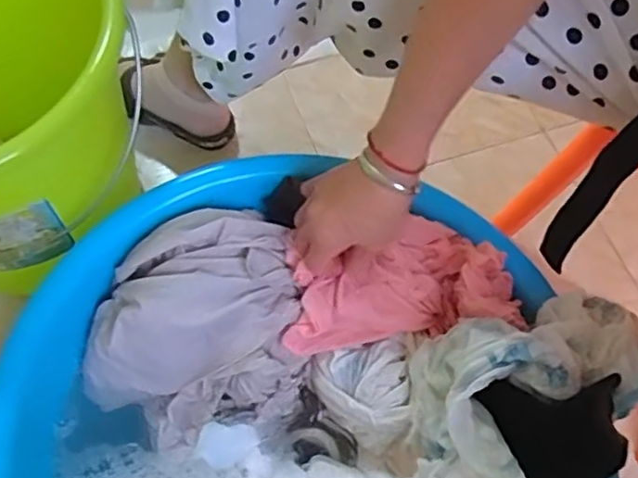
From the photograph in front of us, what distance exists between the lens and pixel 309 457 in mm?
572

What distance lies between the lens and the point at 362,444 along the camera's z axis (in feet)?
1.86

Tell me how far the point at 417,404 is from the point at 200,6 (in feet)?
1.26

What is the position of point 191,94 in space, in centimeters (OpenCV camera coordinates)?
(-14.7, -16.7, 73.3)

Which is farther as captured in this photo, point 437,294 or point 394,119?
point 437,294

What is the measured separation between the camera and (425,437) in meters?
0.54

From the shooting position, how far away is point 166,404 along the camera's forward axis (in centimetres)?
58.0

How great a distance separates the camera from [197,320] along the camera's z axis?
54.3 cm

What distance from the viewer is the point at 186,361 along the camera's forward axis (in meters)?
0.56

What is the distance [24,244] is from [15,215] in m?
0.05

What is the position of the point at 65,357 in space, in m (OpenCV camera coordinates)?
(-0.230, 0.107, 0.573)

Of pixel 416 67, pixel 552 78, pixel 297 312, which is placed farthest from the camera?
pixel 297 312

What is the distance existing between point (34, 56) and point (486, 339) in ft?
1.66

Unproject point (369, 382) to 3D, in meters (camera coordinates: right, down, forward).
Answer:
(0.044, 0.124, 0.554)

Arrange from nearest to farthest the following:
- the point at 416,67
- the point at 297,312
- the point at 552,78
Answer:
the point at 416,67, the point at 552,78, the point at 297,312

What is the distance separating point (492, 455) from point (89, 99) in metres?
0.40

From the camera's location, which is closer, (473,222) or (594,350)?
(594,350)

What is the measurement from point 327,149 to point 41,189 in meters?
0.40

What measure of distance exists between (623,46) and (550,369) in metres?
0.24

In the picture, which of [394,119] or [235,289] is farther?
[235,289]

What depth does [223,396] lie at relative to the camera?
1.910 ft

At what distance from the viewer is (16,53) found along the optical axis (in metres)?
0.62

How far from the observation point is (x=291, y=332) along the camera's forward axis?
572 mm
